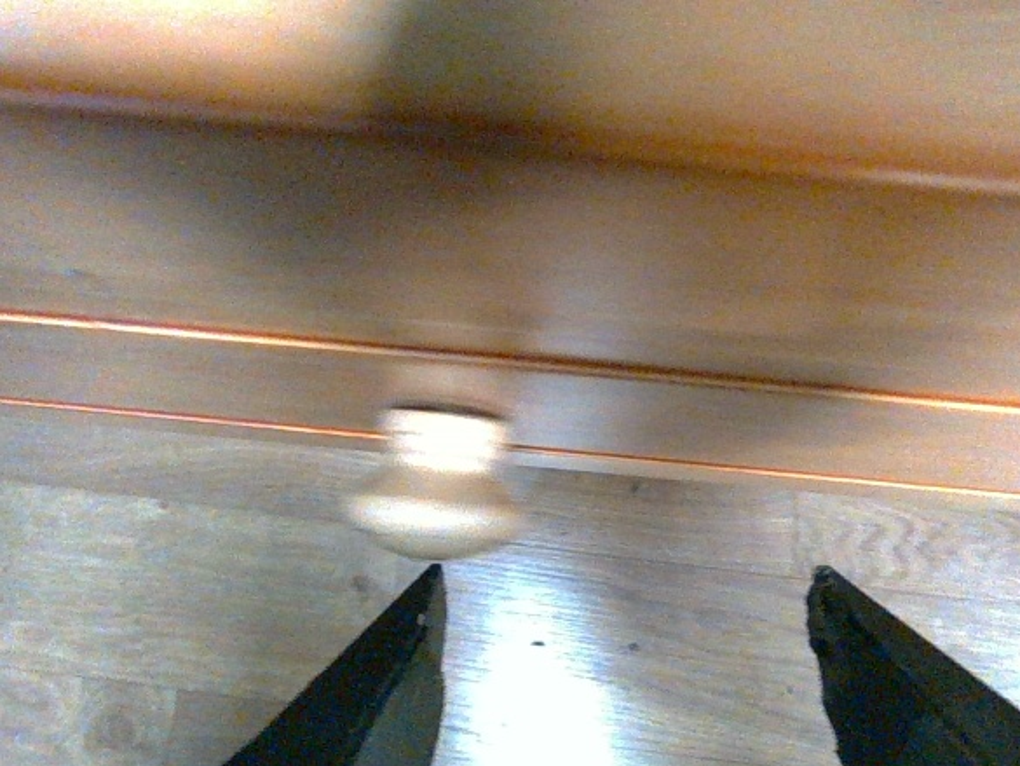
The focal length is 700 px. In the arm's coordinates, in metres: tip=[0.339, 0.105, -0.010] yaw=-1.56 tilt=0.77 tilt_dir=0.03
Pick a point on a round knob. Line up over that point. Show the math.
Round knob: pixel (438, 484)
Where the gripper would land: (580, 595)
Error right in the picture ≈ -0.024 m
Error up in the picture ≈ 0.012 m
Picture right, in the arm's axes = (cos(yaw), sin(yaw)) = (cos(-1.56), sin(-1.56)) = (0.011, -1.000)
Picture up, in the arm's axes = (-sin(yaw), cos(yaw)) = (1.000, 0.011)
Move = error right × picture right + error up × picture up = -0.024 × (0.011, -1.000) + 0.012 × (1.000, 0.011) = (0.012, 0.024) m
Goal = tip + move = (0.339, 0.105) + (0.012, 0.024) = (0.351, 0.129) m
Length of the move = √(0.012² + 0.024²) = 0.027 m
Lined up to begin with (within 0.02 m)? 0.027 ≥ 0.02, so no
